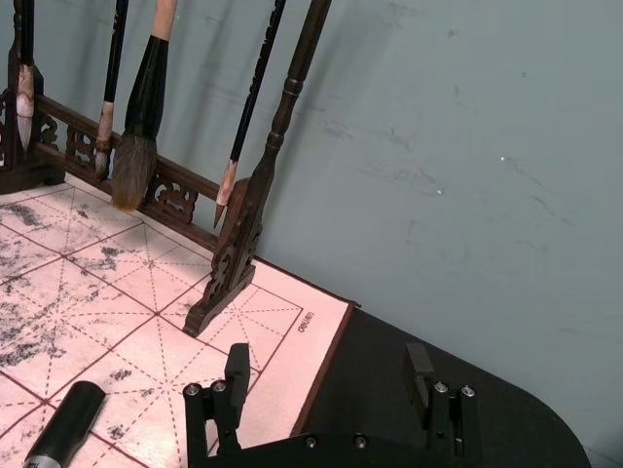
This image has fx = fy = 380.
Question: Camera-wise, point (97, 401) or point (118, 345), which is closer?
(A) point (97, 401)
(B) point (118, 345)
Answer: (A) point (97, 401)

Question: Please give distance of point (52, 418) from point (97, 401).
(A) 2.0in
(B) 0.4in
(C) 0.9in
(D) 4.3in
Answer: (C) 0.9in

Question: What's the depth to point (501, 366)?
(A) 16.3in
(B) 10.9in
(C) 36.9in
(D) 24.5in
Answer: (A) 16.3in

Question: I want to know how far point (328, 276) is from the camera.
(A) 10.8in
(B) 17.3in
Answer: (B) 17.3in

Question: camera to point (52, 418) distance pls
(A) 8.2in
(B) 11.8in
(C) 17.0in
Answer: (A) 8.2in

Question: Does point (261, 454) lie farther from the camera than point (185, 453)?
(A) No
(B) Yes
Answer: (A) No

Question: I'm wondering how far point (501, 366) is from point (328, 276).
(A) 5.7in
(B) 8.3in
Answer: (B) 8.3in

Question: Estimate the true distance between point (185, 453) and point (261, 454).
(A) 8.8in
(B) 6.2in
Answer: (B) 6.2in

